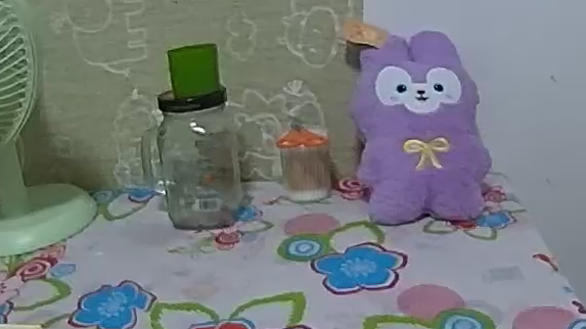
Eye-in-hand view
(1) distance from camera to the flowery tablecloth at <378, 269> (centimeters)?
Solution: 55.6 cm
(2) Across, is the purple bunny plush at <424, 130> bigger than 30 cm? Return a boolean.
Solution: false
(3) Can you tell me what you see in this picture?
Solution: I see a table with a floral cloth holding a plush toy, a glass mug-style jar with a green object on top, a small container of thin sticks and part of a fan.
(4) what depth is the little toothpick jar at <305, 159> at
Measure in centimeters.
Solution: 68.0 cm
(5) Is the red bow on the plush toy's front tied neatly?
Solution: The bow on the plush toy is yellow, not red, and it looks neatly tied.
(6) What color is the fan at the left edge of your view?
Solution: The fan is pale green.
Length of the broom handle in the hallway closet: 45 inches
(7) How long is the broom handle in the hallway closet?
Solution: 45 inches
